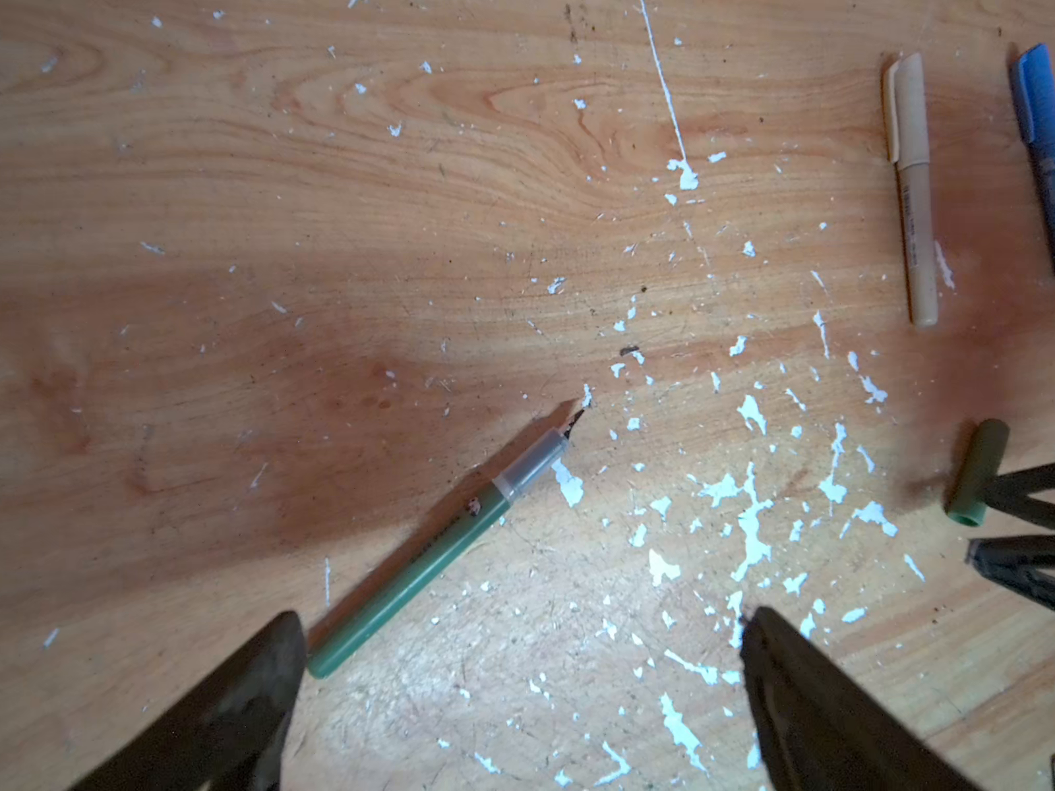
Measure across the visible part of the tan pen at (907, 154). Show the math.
Physical size ≈ 13.8 cm
Edge pixels: (900, 56), (922, 326)
Size in pixels = √((922 - 900)² + (326 - 56)²) = 271 px
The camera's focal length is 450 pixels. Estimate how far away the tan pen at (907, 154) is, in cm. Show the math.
Depth = focal length · physical size / size in pixels = 450 · 13.8 / 271 = 22.9 cm
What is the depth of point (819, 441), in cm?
21.8
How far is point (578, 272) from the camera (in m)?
0.186
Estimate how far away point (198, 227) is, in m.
0.146
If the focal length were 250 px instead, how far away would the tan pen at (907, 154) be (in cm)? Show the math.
Depth = focal length · physical size / size in pixels = 250 · 13.8 / 271 = 12.7 cm
